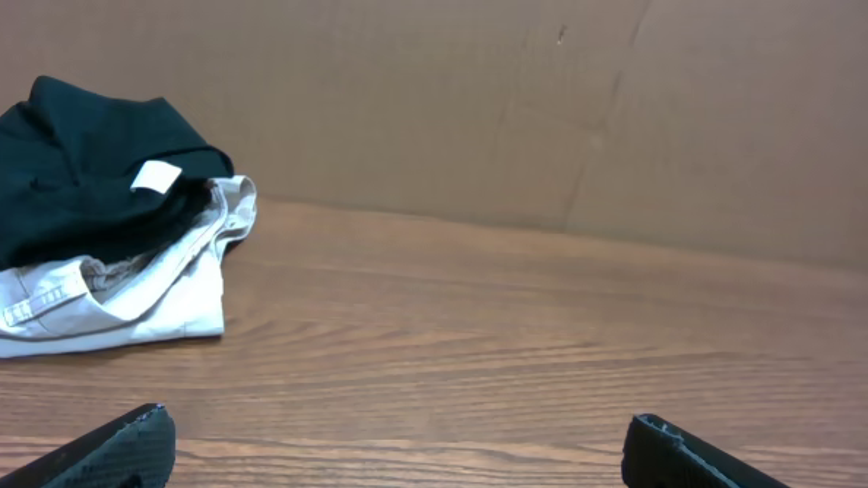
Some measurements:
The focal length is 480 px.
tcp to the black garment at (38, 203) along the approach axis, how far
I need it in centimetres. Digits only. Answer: 20.2
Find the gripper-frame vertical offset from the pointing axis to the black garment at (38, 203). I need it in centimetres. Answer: 2.1 down
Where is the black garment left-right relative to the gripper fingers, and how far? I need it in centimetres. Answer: 22.2 left
